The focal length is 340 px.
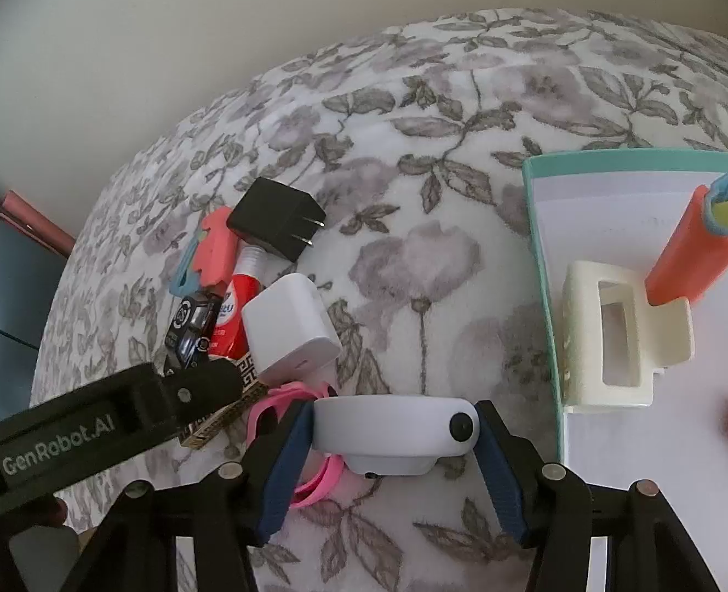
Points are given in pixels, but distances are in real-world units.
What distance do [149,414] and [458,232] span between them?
0.484 feet

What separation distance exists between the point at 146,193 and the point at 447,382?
477mm

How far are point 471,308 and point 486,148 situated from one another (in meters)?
0.100

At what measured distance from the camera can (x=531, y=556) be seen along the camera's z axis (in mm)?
88

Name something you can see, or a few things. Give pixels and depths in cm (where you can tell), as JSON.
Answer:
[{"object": "orange tube", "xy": [703, 254]}, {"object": "floral bedspread", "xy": [437, 194], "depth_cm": 17.4}, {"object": "teal-rimmed tray", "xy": [544, 260]}]

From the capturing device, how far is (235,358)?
0.173m

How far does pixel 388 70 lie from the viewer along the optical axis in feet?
0.834

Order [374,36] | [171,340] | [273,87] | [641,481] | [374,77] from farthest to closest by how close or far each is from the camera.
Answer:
[273,87] → [374,36] → [374,77] → [171,340] → [641,481]

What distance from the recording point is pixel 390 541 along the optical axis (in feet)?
0.371

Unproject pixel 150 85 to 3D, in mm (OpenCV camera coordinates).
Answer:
(-393, -386, 432)

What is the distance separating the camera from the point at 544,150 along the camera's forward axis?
15.8cm

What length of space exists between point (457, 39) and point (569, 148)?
0.606ft

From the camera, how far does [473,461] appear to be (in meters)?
0.115

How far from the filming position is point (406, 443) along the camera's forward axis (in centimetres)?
9.1

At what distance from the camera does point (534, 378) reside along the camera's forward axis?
0.118 m

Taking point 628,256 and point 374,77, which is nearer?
point 628,256

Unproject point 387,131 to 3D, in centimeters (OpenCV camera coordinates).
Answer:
(1.4, -11.3, 21.2)

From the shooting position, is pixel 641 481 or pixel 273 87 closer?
pixel 641 481
